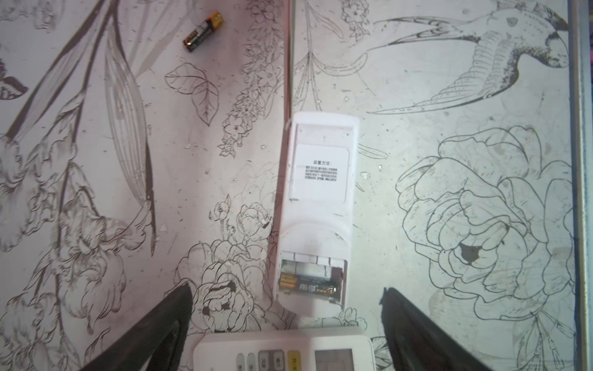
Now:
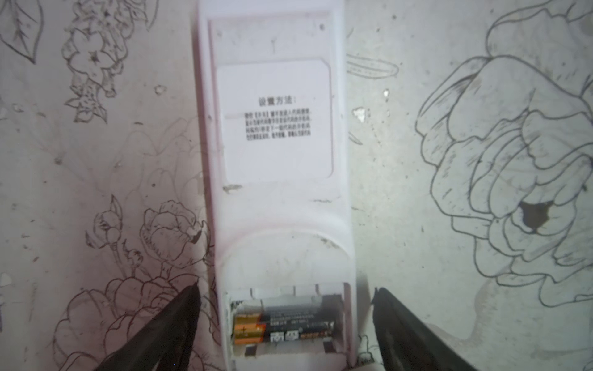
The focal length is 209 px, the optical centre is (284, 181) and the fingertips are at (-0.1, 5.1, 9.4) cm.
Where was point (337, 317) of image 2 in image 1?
[338, 283]
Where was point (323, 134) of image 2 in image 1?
[342, 182]
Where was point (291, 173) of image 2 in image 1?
[324, 198]
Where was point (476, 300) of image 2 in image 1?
[430, 302]
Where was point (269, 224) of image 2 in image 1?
[309, 220]
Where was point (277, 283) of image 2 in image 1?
[308, 252]
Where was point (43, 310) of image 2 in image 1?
[176, 249]
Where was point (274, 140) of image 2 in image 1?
[318, 180]
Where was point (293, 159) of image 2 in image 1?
[326, 191]
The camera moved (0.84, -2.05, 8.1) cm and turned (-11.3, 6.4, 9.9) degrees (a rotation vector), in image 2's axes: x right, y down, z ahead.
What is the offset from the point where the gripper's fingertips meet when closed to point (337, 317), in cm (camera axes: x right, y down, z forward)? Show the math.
Match in image 1: (338, 283)
Lens distortion: small
With the camera's turn undone = (338, 283) rotated by (11.3, -6.4, -9.9) degrees = (323, 227)
Parallax in y = 227 - 317 = -90 px
Pixels from centre = 227 - 181 = 46 px
Depth = (focal length * move down - pixels from centre * move ahead) / parallax = (209 * (-2.05) - 46 * 8.1) / (-90) = (-428.45 - 372.6) / (-90) = -801.05 / (-90) = 8.9 cm
Right of the camera ≈ 2.3 cm
Down from the camera ≈ 5.5 cm
From the fingertips = (right, down, depth) - fingertips = (2.3, 5.5, 8.9) - (-0.1, 5.1, 9.4) = (2.4, 0.4, -0.5) cm
Would closing now pinch that exact spot? maybe
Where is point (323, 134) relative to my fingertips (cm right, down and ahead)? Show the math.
Match in image 1: (342, 182)
Lens distortion: small
With the camera's turn undone = (342, 182) rotated by (11.3, -6.4, -9.9) degrees = (314, 133)
Parallax in x = 314 - 323 = -9 px, too small to triangulate
Estimated depth ≈ 8.1 cm
Right of the camera = (x - centre x) * depth / focal length = (323 - 284) * 8.1 / 209 = 1.5 cm
Down from the camera = (y - centre y) * depth / focal length = (134 - 181) * 8.1 / 209 = -1.8 cm
From the fingertips = (right, down, depth) - fingertips = (1.5, -1.8, 8.1) - (-0.1, 5.1, 9.4) = (1.6, -6.9, -1.3) cm
Would closing now pinch that exact spot? no
